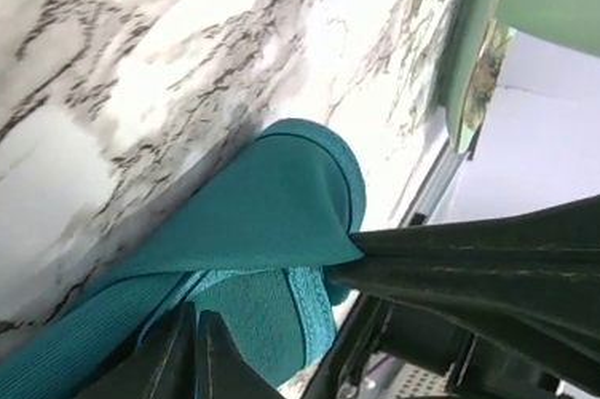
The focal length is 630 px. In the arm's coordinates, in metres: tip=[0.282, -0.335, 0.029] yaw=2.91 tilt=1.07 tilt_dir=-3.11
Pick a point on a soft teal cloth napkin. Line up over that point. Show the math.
Soft teal cloth napkin: pixel (297, 198)
Going straight down, the gripper lands at: (146, 305)
Gap right in the image ≈ 0.028 m
Gap up in the image ≈ 0.023 m
Image right, in the arm's axes = (cos(yaw), sin(yaw)) = (cos(2.91), sin(2.91)) = (-0.973, 0.230)
Image up, in the arm's axes = (-sin(yaw), cos(yaw)) = (-0.230, -0.973)
Move = gap right × image right + gap up × image up = 0.028 × (-0.973, 0.230) + 0.023 × (-0.230, -0.973) = (-0.033, -0.016) m
Target = tip + move = (0.282, -0.335) + (-0.033, -0.016) = (0.249, -0.351) m
Distance to move = √((-0.033)² + (-0.016)²) = 0.037 m
Lined up already (within 0.02 m)? 0.037 ≥ 0.02, so no
